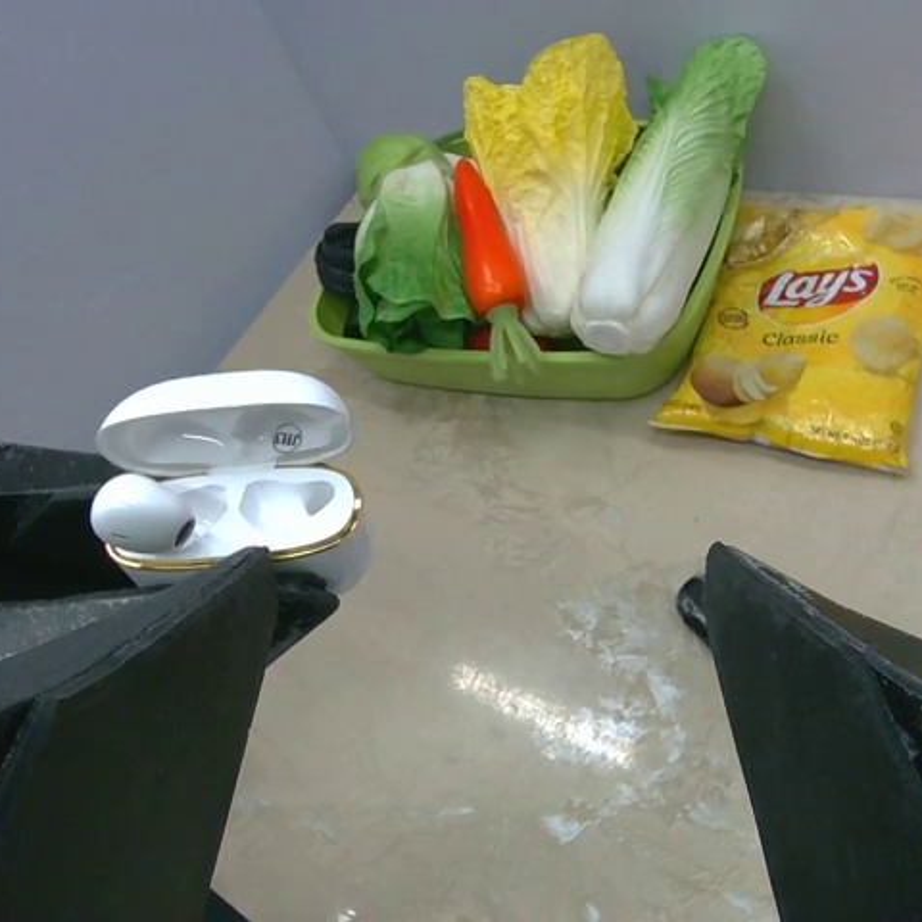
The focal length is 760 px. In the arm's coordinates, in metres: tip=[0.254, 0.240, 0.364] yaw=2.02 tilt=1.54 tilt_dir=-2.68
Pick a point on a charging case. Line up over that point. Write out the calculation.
Charging case: pixel (241, 442)
Going straight down, the gripper lands at: (708, 877)
Offset right in the picture ≈ -0.046 m
Offset up in the picture ≈ 0.024 m
Picture right, in the arm's axes = (cos(yaw), sin(yaw)) = (cos(2.02), sin(2.02)) = (-0.434, 0.901)
Picture up, in the arm's axes = (-sin(yaw), cos(yaw)) = (-0.901, -0.434)
Move = offset right * picture right + offset up * picture up = -0.046 * (-0.434, 0.901) + 0.024 * (-0.901, -0.434) = (-0.002, -0.052) m
Target = tip + move = (0.254, 0.240) + (-0.002, -0.052) = (0.252, 0.188) m
Distance to move = sqrt((-0.002)^2 + (-0.052)^2) = 0.052 m
Lined up to begin with (within 0.02 m)? 0.052 >= 0.02, so no
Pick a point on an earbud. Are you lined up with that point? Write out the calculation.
Earbud: pixel (139, 517)
Going straight down, the gripper lands at: (708, 877)
Offset right in the picture ≈ -0.061 m
Offset up in the picture ≈ 0.005 m
Picture right, in the arm's axes = (cos(yaw), sin(yaw)) = (cos(2.02), sin(2.02)) = (-0.434, 0.901)
Picture up, in the arm's axes = (-sin(yaw), cos(yaw)) = (-0.901, -0.434)
Move = offset right * picture right + offset up * picture up = -0.061 * (-0.434, 0.901) + 0.005 * (-0.901, -0.434) = (0.022, -0.057) m
Target = tip + move = (0.254, 0.240) + (0.022, -0.057) = (0.276, 0.183) m
Distance to move = sqrt(0.022^2 + (-0.057)^2) = 0.061 m
Lined up (within 0.02 m)? 0.061 >= 0.02, so no
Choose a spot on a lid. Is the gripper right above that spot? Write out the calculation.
Lid: pixel (198, 423)
Going straight down, the gripper lands at: (708, 877)
Offset right in the picture ≈ -0.050 m
Offset up in the picture ≈ 0.024 m
Picture right, in the arm's axes = (cos(yaw), sin(yaw)) = (cos(2.02), sin(2.02)) = (-0.434, 0.901)
Picture up, in the arm's axes = (-sin(yaw), cos(yaw)) = (-0.901, -0.434)
Move = offset right * picture right + offset up * picture up = -0.050 * (-0.434, 0.901) + 0.024 * (-0.901, -0.434) = (0.000, -0.055) m
Target = tip + move = (0.254, 0.240) + (0.000, -0.055) = (0.254, 0.185) m
Distance to move = sqrt(0.000^2 + (-0.055)^2) = 0.055 m
Lined up (within 0.02 m)? 0.055 >= 0.02, so no
